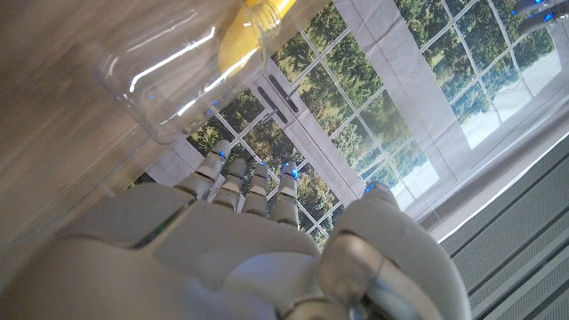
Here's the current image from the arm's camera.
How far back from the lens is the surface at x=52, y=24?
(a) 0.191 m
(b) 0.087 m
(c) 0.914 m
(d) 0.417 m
b
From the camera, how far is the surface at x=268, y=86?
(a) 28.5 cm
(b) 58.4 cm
b
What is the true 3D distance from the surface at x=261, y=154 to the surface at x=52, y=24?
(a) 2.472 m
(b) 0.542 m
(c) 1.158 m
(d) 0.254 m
b
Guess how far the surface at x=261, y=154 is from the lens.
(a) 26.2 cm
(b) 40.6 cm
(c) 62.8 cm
c
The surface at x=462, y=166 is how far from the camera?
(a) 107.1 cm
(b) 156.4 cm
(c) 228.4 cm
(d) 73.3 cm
d
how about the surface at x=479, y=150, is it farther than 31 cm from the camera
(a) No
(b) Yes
b
